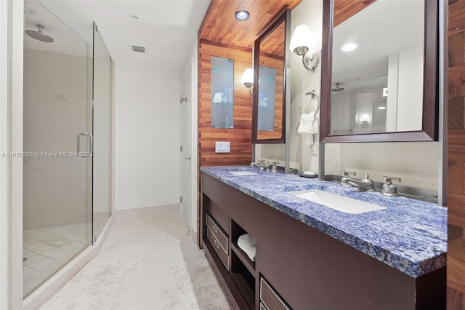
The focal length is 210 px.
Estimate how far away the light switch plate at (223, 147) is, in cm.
218.8
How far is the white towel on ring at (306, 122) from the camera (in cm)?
142.6
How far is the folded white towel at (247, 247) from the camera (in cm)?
127.4
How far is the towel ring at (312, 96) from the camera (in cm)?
144.3
